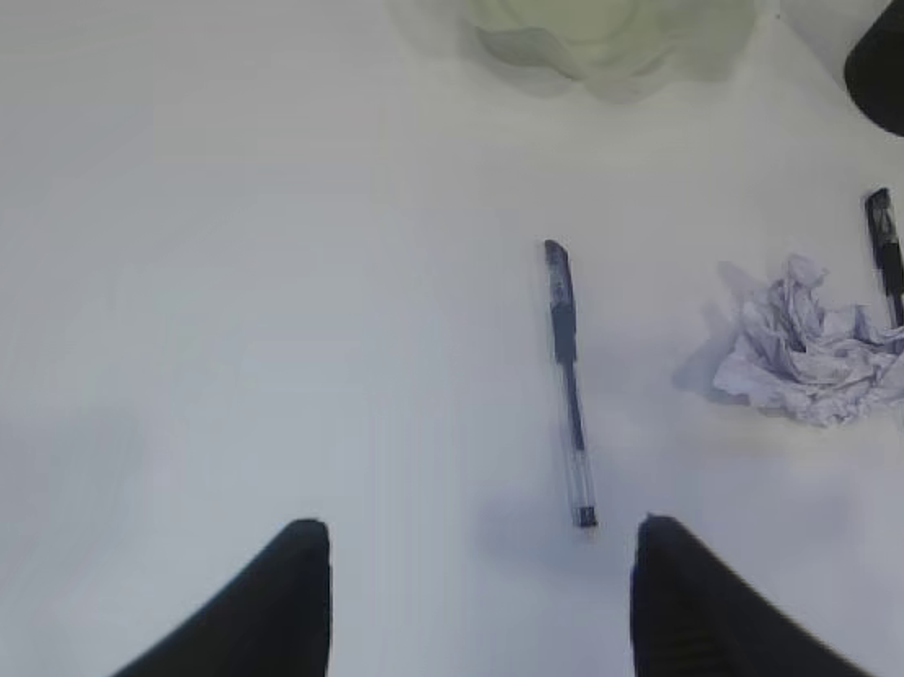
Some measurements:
1. find the forward offset of the pen at [562, 297] from the fingertips along the tool axis
29.9 cm
2. find the forward offset of the paper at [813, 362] from the fingertips along the tool axis
27.2 cm
3. Looking at the gripper, is the pen at [562, 297] off to its left or its right?
right
4. can u tell if the paper is left or right of gripper
right
